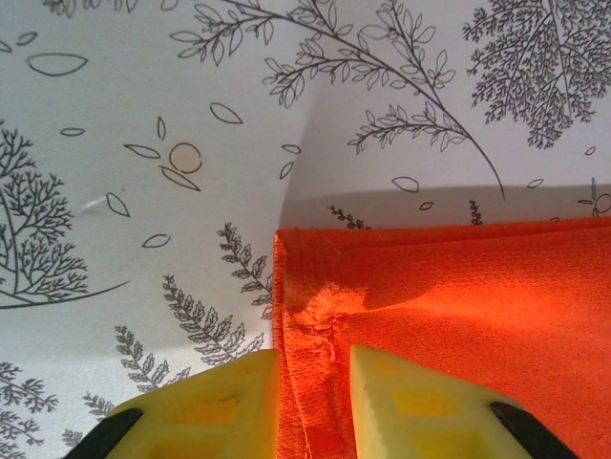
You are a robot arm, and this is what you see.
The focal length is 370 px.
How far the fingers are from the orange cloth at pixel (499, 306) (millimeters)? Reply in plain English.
Right now, the orange cloth is 59 mm from the gripper tips.
